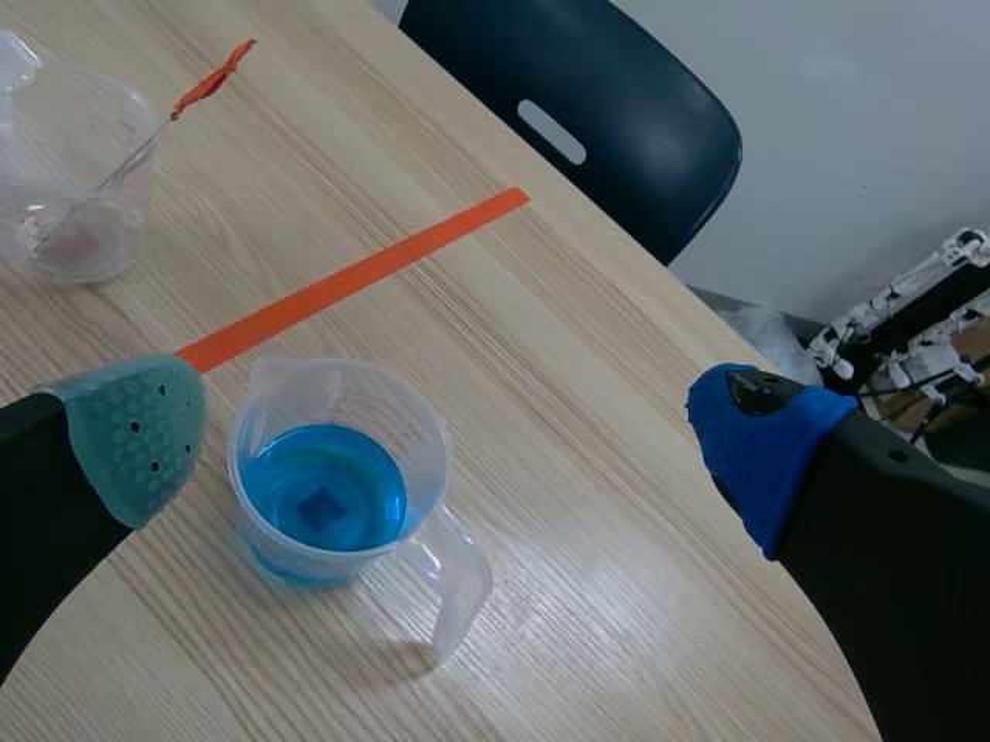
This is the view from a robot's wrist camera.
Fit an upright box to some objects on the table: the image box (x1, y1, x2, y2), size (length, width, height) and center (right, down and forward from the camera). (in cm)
- clear plastic measuring cup: [227, 357, 492, 662], [13.7, 8.8, 8.7], [-6.0, 6.4, 29.6] cm

